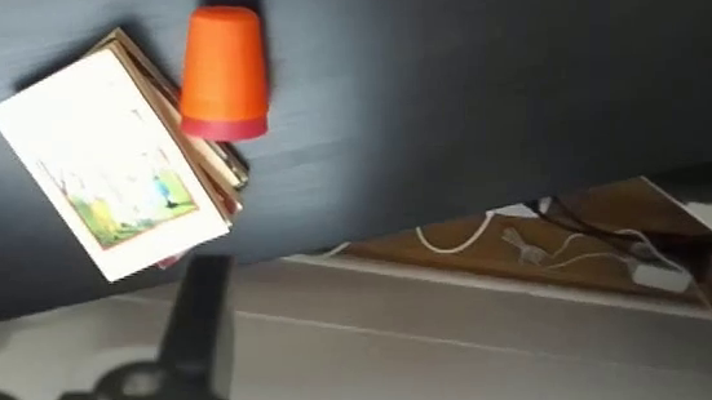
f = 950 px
how far away is point (666,327) from the camera in this shot
Answer in m. Answer: Looks like 1.445 meters.
Depth estimate for point (492,129), please. Answer in m. Answer: 0.879 meters or so.
What distance is point (587,36) from the camera at in m? Answer: Roughly 0.844 meters.
In this image, which is closer: point (463,261) or point (244,152)? Answer: Should be point (244,152).
